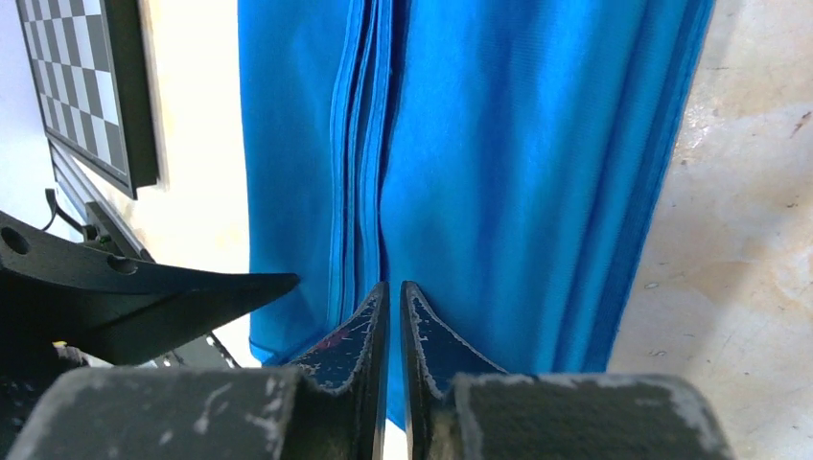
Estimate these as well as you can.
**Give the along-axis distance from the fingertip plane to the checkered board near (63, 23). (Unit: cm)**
26.3 cm ahead.

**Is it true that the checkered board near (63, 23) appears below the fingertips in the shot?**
No.

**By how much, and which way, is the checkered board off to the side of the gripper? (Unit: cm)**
About 27.3 cm left.

